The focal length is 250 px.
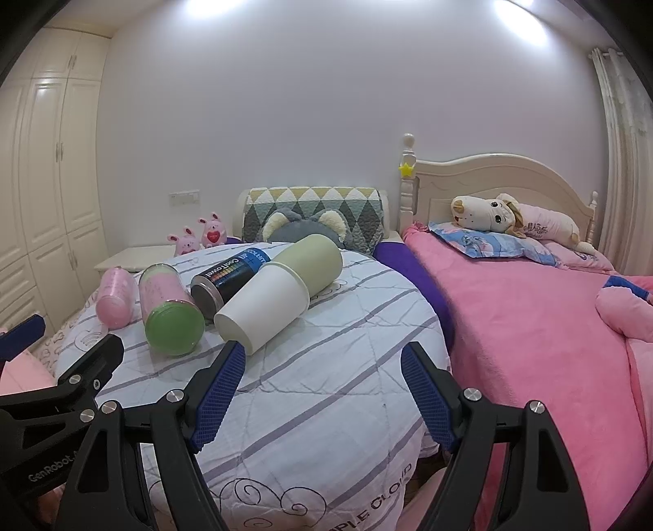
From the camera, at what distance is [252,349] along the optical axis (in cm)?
22.3

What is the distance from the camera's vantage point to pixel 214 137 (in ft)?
3.81

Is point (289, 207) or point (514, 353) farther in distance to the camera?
point (289, 207)

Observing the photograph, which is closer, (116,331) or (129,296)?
(116,331)

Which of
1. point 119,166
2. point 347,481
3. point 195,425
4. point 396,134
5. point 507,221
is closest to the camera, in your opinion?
point 195,425

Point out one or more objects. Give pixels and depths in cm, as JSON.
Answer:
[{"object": "plush dog", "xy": [489, 216], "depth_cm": 97.5}, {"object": "pink bed", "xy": [530, 326], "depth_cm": 48.2}, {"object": "white paper cup", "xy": [265, 310], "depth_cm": 23.5}]

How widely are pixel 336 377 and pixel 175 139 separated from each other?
5.303ft

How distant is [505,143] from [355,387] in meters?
1.59

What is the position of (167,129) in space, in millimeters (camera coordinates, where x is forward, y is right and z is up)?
(1133, -957, 929)

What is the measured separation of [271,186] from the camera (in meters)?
1.27

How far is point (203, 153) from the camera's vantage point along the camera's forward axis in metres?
1.21

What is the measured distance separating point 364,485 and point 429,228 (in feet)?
4.13

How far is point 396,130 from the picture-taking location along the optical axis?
3.562ft

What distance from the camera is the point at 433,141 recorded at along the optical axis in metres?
1.09

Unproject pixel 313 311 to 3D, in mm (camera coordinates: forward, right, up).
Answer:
(310, -11, -39)

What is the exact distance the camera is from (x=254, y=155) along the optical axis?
120.4 cm

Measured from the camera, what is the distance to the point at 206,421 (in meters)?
0.07

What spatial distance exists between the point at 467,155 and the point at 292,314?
1374 mm
